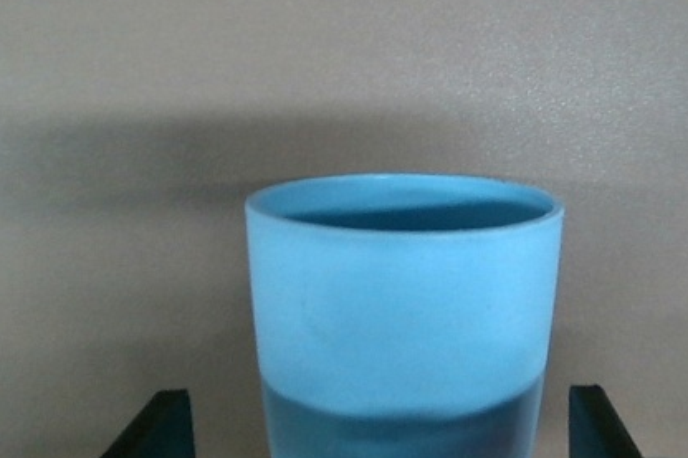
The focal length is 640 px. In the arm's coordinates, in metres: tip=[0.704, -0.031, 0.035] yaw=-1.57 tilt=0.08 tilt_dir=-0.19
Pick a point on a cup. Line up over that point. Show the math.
Cup: pixel (404, 288)
Spot straight below the gripper: (382, 399)
Error right in the picture ~ 0.006 m
Error up in the picture ~ 0.037 m
Picture right, in the arm's axes = (cos(yaw), sin(yaw)) = (cos(-1.57), sin(-1.57)) = (0.001, -1.000)
Picture up, in the arm's axes = (-sin(yaw), cos(yaw)) = (1.000, 0.001)
Move = error right * picture right + error up * picture up = 0.006 * (0.001, -1.000) + 0.037 * (1.000, 0.001) = (0.037, -0.006) m
New position = tip + move = (0.704, -0.031) + (0.037, -0.006) = (0.741, -0.037) m
Length of the move = sqrt(0.037**2 + (-0.006)**2) = 0.037 m
Lined up before the move (within 0.02 m)? 0.037 >= 0.02, so no
